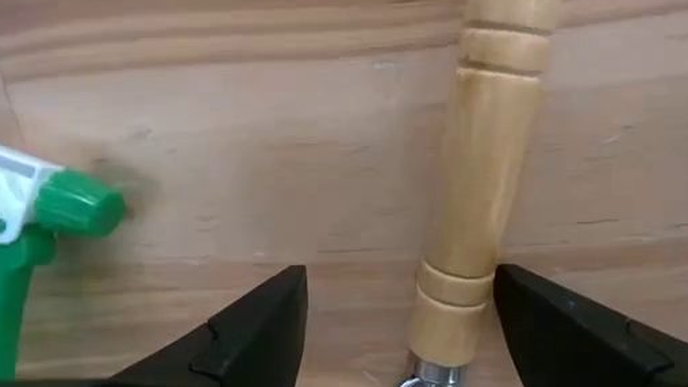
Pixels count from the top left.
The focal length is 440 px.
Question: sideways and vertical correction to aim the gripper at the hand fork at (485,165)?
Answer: The sideways and vertical offset from the gripper's axis to the hand fork at (485,165) is 14 mm to the right and 31 mm up.

